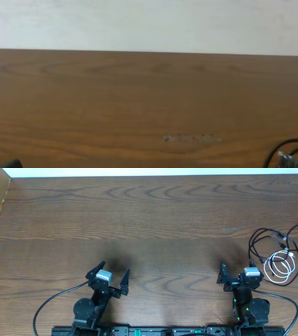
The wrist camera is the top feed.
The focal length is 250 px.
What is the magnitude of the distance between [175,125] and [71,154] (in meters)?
0.16

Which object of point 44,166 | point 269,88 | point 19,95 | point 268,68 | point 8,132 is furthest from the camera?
point 268,68

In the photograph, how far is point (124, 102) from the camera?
0.43m

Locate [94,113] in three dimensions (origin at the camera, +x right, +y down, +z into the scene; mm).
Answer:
(-88, 48, 401)

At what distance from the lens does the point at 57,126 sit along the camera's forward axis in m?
0.37

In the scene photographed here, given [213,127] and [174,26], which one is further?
[174,26]

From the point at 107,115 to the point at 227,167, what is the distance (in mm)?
194

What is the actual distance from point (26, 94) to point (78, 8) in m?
0.22

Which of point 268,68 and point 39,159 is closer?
point 39,159

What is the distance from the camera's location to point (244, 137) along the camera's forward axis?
362 mm

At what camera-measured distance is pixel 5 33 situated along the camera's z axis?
1.924ft

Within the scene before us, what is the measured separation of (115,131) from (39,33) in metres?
0.35

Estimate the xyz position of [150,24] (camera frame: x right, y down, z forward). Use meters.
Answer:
(0.002, -0.132, 0.567)

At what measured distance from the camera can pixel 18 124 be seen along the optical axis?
0.37m

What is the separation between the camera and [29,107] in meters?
0.41

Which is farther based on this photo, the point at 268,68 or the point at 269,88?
the point at 268,68

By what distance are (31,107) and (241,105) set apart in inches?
13.91

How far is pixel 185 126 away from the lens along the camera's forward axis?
1.246 ft

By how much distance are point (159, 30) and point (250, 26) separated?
0.20 meters

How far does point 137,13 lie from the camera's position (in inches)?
21.88

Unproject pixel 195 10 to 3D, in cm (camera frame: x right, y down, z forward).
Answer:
(10.1, -15.8, 55.2)

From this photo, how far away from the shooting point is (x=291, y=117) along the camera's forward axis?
1.330ft

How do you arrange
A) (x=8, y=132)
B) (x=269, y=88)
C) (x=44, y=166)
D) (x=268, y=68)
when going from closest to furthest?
(x=44, y=166), (x=8, y=132), (x=269, y=88), (x=268, y=68)
